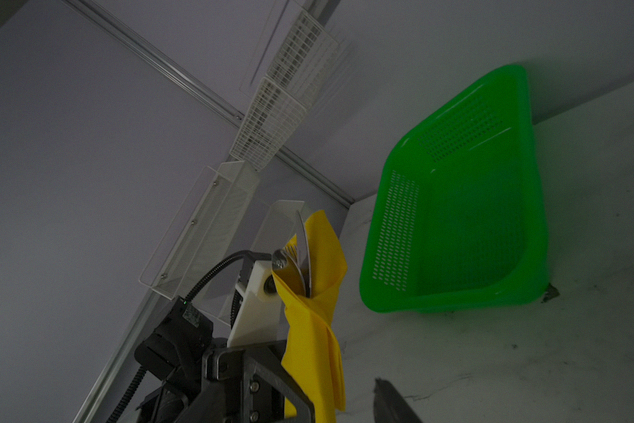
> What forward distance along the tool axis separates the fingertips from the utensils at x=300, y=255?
123 mm
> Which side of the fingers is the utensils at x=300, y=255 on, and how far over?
7 mm to the right
